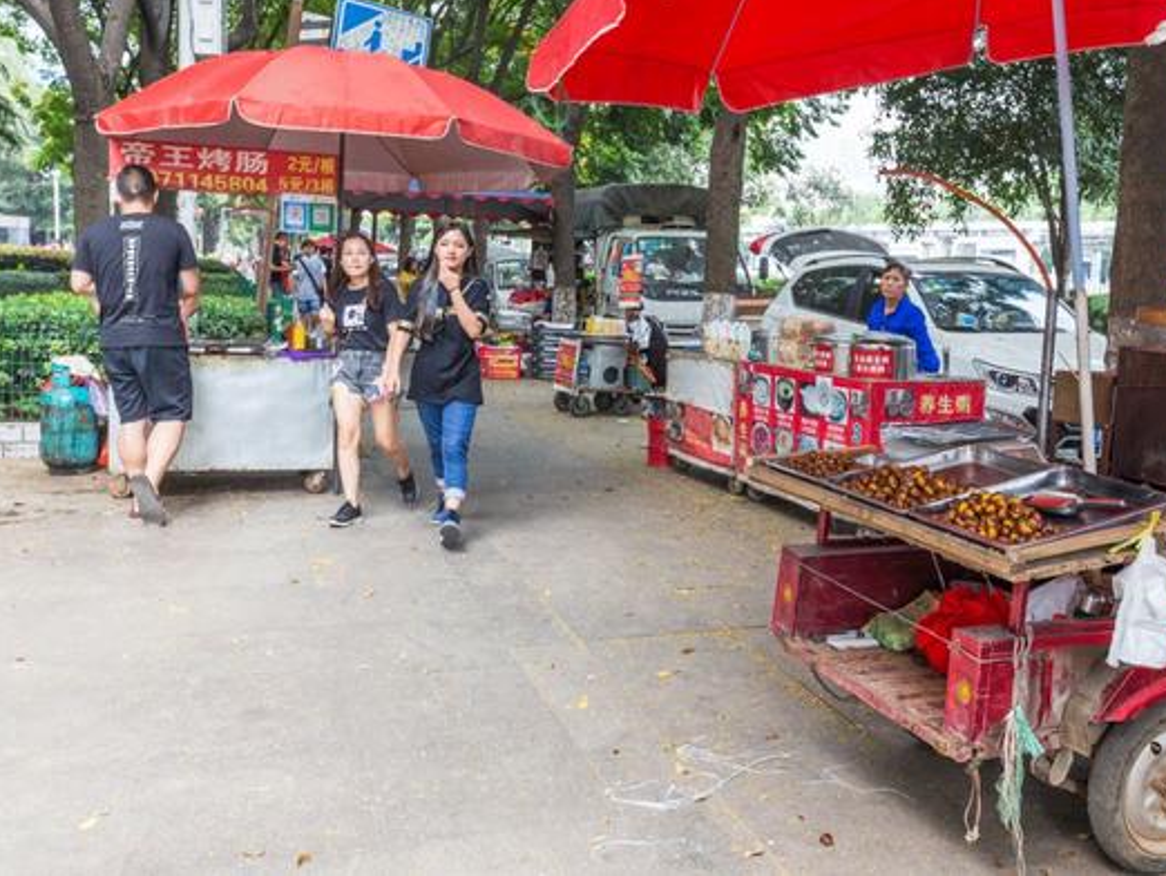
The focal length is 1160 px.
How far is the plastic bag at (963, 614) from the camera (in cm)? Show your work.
Edge pixels: (916, 652), (999, 588)
True size ≈ 36.1 cm
Size in the image = sqrt((999 - 916)^2 + (652 - 588)^2) = 105 px
Depth = focal length * true size / size in the image = 1160 * 36.1 / 105 = 398.8 cm
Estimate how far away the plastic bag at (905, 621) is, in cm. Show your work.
Edge pixels: (863, 633), (938, 598)
True size ≈ 30.7 cm
Size in the image = sqrt((938 - 863)^2 + (633 - 598)^2) = 83 px
Depth = focal length * true size / size in the image = 1160 * 30.7 / 83 = 429.1 cm
